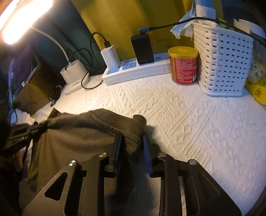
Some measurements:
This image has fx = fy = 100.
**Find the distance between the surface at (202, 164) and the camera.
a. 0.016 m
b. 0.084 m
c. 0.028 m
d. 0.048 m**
b. 0.084 m

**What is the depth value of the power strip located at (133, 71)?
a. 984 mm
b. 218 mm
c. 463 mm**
b. 218 mm

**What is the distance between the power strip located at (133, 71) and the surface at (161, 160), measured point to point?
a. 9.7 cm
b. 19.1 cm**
b. 19.1 cm

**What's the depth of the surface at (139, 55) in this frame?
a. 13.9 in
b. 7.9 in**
b. 7.9 in

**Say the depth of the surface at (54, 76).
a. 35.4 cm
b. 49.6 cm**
a. 35.4 cm

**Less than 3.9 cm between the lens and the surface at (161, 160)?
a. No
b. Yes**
a. No

